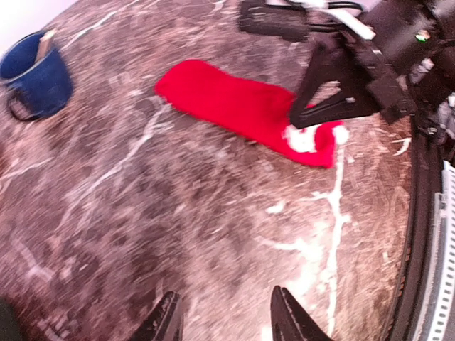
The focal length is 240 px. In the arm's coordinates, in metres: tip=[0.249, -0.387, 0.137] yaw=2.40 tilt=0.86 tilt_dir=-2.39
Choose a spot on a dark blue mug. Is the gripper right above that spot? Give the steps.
Dark blue mug: pixel (40, 85)
Where the gripper would land: (212, 288)
Error right in the picture ≈ -0.202 m
Error up in the picture ≈ 0.189 m
Picture right, in the arm's axes = (cos(yaw), sin(yaw)) = (cos(2.40), sin(2.40)) = (-0.737, 0.675)
Picture up, in the arm's axes = (-sin(yaw), cos(yaw)) = (-0.675, -0.737)
Move = error right × picture right + error up × picture up = -0.202 × (-0.737, 0.675) + 0.189 × (-0.675, -0.737) = (0.021, -0.276) m
Goal = tip + move = (0.249, -0.387) + (0.021, -0.276) = (0.270, -0.663) m
Length of the move = √(0.021² + (-0.276)²) = 0.277 m
Lined up (within 0.02 m)? 0.277 ≥ 0.02, so no
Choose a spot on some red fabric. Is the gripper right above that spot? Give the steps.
Red fabric: pixel (250, 108)
Where the gripper would land: (212, 288)
Error right in the picture ≈ 0.042 m
Error up in the picture ≈ 0.190 m
Picture right, in the arm's axes = (cos(yaw), sin(yaw)) = (cos(2.40), sin(2.40)) = (-0.737, 0.675)
Picture up, in the arm's axes = (-sin(yaw), cos(yaw)) = (-0.675, -0.737)
Move = error right × picture right + error up × picture up = 0.042 × (-0.737, 0.675) + 0.190 × (-0.675, -0.737) = (-0.159, -0.112) m
Goal = tip + move = (0.249, -0.387) + (-0.159, -0.112) = (0.090, -0.499) m
Length of the move = √((-0.159)² + (-0.112)²) = 0.194 m
Lined up (within 0.02 m)? 0.194 ≥ 0.02, so no
